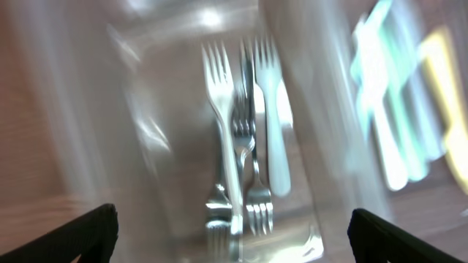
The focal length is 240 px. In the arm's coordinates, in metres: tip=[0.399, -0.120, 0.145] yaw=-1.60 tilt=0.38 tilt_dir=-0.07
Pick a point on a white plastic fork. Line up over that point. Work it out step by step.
White plastic fork: at (268, 76)
Going straight down, the gripper lands at: (231, 152)
Offset right in the picture ≈ 0.039 m
Offset up in the picture ≈ 0.081 m
Picture right, in the arm's axes = (cos(yaw), sin(yaw)) = (cos(-1.60), sin(-1.60)) = (-0.029, -1.000)
Picture up, in the arm's axes = (-sin(yaw), cos(yaw)) = (1.000, -0.029)
Move = offset right × picture right + offset up × picture up = 0.039 × (-0.029, -1.000) + 0.081 × (1.000, -0.029) = (0.080, -0.041) m
Target = tip + move = (0.399, -0.120) + (0.080, -0.041) = (0.479, -0.161) m
Distance to move = √(0.080² + (-0.041)²) = 0.090 m
Lined up before moving (within 0.02 m)? 0.090 ≥ 0.02, so no
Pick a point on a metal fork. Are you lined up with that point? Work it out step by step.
Metal fork: at (220, 84)
Going straight down, the gripper lands at: (231, 152)
Offset right in the picture ≈ -0.012 m
Offset up in the picture ≈ 0.073 m
Picture right, in the arm's axes = (cos(yaw), sin(yaw)) = (cos(-1.60), sin(-1.60)) = (-0.029, -1.000)
Picture up, in the arm's axes = (-sin(yaw), cos(yaw)) = (1.000, -0.029)
Move = offset right × picture right + offset up × picture up = -0.012 × (-0.029, -1.000) + 0.073 × (1.000, -0.029) = (0.073, 0.010) m
Target = tip + move = (0.399, -0.120) + (0.073, 0.010) = (0.472, -0.110) m
Distance to move = √(0.073² + 0.010²) = 0.074 m
Lined up (within 0.02 m)? 0.074 ≥ 0.02, so no
